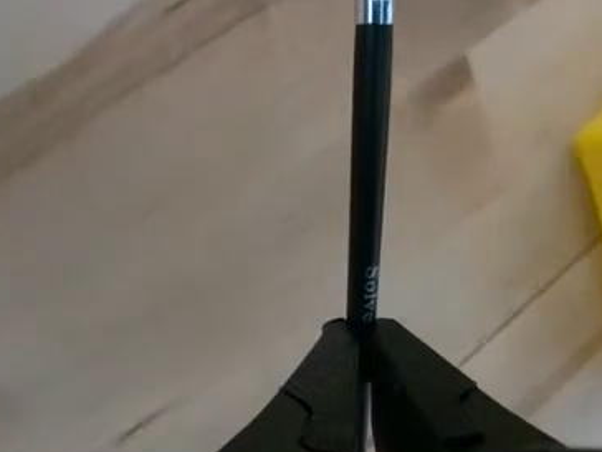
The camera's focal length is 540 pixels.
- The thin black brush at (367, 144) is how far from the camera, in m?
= 0.097
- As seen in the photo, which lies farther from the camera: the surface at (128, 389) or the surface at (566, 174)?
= surface at (566, 174)
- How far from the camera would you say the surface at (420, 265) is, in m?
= 0.152
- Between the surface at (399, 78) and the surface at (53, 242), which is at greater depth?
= surface at (399, 78)
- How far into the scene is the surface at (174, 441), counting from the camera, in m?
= 0.129
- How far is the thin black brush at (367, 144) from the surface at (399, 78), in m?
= 0.046
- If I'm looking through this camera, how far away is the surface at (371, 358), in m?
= 0.088
